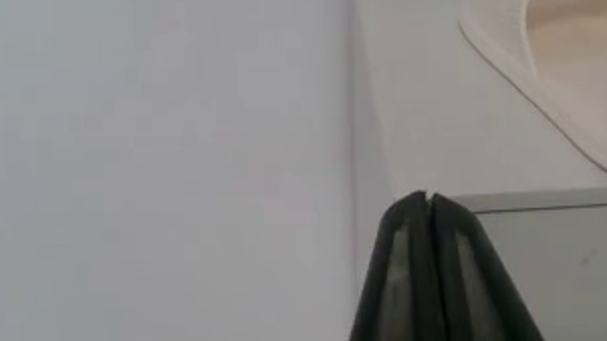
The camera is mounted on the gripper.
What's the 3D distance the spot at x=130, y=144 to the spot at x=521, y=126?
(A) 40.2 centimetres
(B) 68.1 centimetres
(A) 40.2 centimetres

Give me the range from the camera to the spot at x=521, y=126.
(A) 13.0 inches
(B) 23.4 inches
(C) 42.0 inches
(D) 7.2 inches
(A) 13.0 inches

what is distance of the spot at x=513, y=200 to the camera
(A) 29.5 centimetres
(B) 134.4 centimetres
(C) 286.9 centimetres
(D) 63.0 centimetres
(A) 29.5 centimetres

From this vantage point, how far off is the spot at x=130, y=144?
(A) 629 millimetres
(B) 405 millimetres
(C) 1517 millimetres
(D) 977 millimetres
(A) 629 millimetres

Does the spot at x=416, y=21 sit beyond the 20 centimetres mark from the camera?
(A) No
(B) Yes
(B) Yes

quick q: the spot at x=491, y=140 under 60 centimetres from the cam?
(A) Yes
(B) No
(A) Yes

